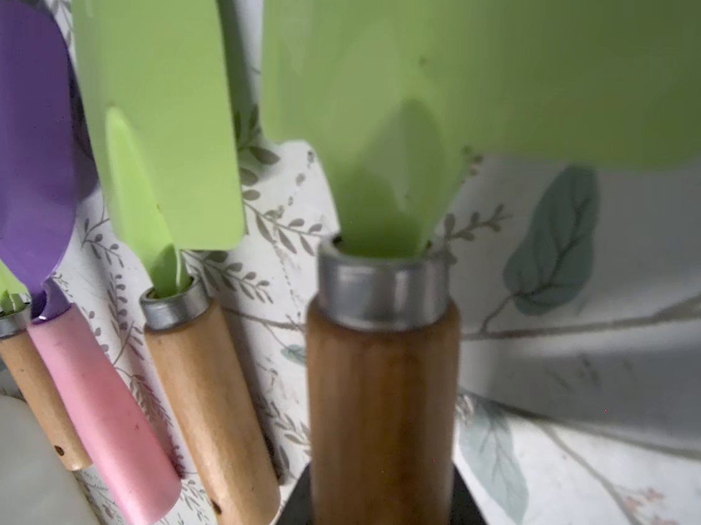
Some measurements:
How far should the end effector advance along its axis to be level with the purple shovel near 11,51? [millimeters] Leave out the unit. 80
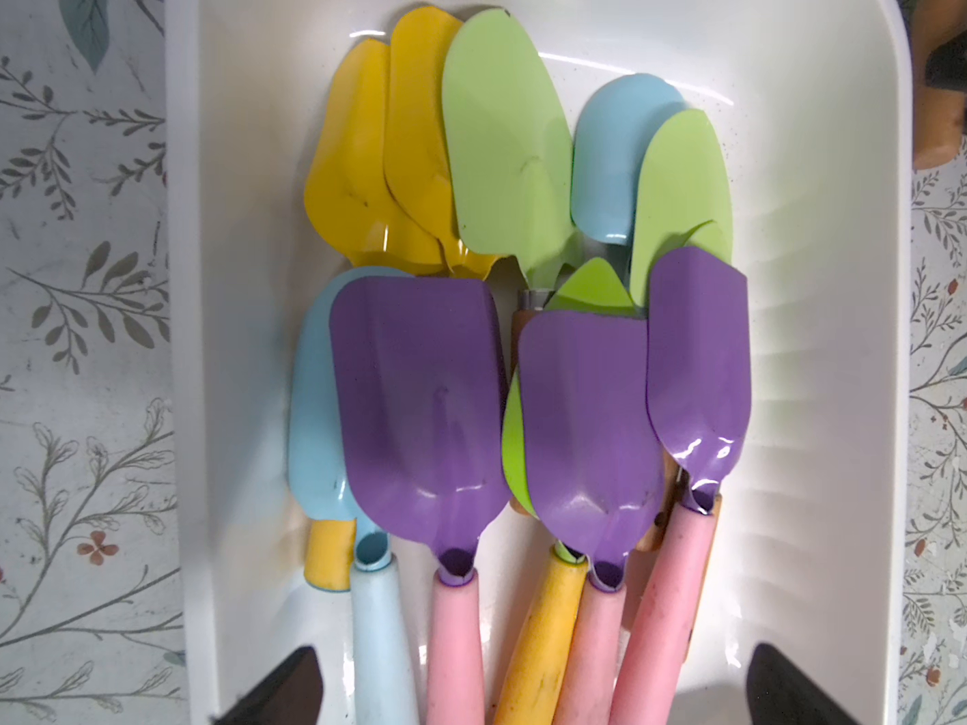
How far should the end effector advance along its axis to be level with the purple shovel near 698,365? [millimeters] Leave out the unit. 109
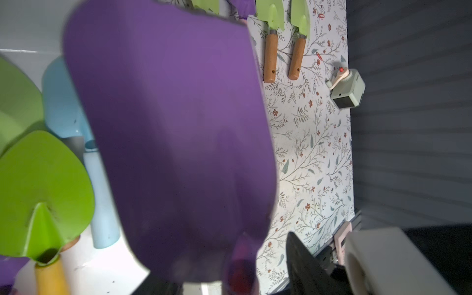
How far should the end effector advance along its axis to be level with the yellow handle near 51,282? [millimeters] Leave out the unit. 20
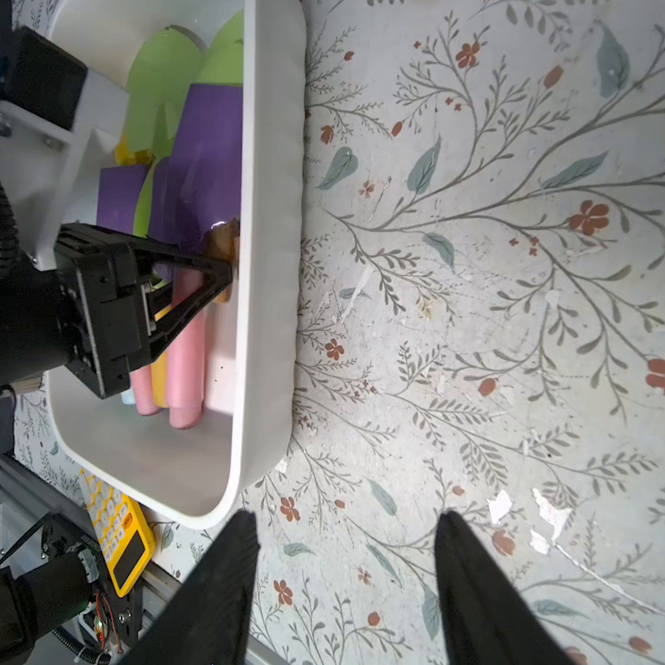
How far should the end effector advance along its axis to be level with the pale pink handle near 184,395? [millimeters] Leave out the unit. 185
